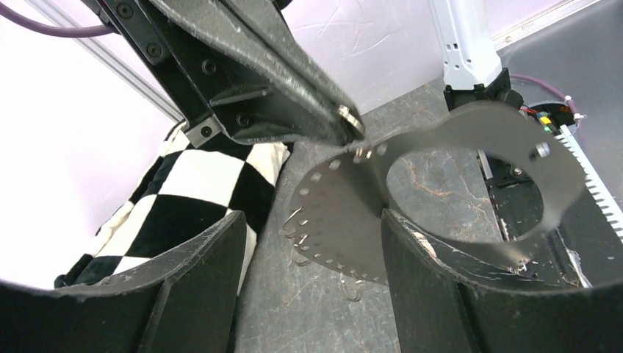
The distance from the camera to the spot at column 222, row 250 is 4 inches.
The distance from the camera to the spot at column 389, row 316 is 19 inches.
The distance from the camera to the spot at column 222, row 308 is 4 inches.
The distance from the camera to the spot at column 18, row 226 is 23 inches.
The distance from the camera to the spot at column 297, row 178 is 34 inches.
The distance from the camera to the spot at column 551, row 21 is 25 inches.
